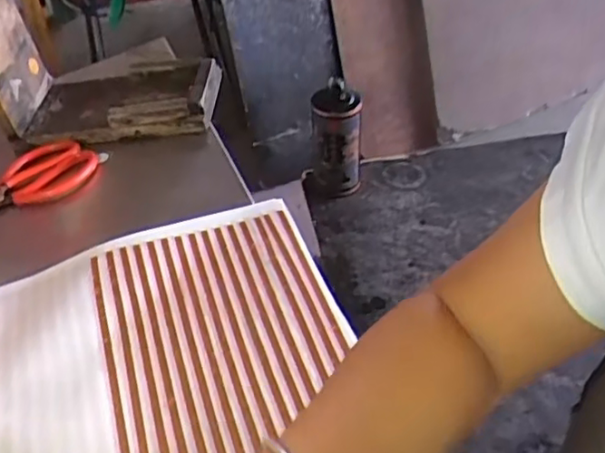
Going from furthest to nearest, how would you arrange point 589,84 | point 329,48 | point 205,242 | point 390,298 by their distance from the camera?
point 589,84 → point 329,48 → point 390,298 → point 205,242

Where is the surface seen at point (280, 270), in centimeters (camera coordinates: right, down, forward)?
(-1.9, 3.9, 56.6)

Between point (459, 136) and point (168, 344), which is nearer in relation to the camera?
point (168, 344)

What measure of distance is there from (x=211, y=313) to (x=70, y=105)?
404mm

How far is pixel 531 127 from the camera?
213.2 centimetres

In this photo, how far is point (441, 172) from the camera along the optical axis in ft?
3.880

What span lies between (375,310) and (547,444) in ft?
0.944

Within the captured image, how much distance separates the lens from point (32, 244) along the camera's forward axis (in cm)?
63.5

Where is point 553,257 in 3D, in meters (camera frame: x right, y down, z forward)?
(0.121, 0.015, 0.309)

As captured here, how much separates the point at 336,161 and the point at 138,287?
580mm

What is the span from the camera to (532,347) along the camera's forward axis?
0.356 m

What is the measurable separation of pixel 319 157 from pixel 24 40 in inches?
19.37

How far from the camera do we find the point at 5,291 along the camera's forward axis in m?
0.575

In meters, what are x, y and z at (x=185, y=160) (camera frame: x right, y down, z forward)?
(-0.129, -0.073, 0.707)

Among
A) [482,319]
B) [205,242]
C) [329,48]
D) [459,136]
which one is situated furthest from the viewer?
[459,136]

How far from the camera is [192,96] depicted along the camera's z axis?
721 millimetres

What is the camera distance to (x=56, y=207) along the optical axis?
66.2 cm

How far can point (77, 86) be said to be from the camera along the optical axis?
820 millimetres

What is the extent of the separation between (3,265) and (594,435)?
0.539 metres

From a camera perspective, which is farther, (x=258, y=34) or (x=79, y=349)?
(x=258, y=34)

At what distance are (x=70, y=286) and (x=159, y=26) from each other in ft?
6.792

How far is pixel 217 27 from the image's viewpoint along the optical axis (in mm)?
2107
